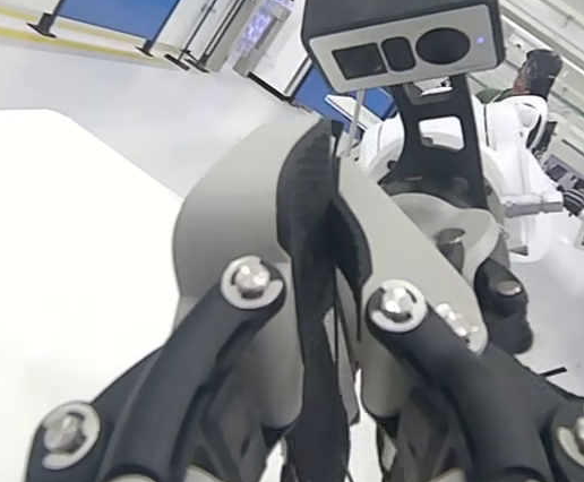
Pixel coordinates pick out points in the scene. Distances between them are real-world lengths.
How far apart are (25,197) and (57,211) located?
0.110ft

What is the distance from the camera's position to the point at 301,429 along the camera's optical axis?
130 millimetres

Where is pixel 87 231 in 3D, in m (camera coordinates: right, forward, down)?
(-0.214, 0.583, -0.011)

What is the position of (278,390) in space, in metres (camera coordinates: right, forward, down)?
(-0.002, 0.107, 0.028)

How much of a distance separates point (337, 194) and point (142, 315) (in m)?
0.442

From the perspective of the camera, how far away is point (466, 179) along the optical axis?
0.780 ft

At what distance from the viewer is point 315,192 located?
12.0cm

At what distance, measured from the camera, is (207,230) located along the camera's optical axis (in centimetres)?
10.9

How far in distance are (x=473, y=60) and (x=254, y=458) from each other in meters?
0.160

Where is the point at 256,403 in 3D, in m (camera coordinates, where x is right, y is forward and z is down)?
(-0.006, 0.105, 0.030)

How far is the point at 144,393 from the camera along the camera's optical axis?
3.34 inches

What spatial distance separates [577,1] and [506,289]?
285.40 inches

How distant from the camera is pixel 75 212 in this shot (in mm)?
598

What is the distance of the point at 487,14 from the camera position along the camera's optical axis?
0.178 meters

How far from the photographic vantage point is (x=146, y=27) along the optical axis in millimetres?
4666

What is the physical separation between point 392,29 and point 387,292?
0.131m

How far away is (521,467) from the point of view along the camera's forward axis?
0.073 meters

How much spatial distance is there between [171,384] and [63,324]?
1.351 feet
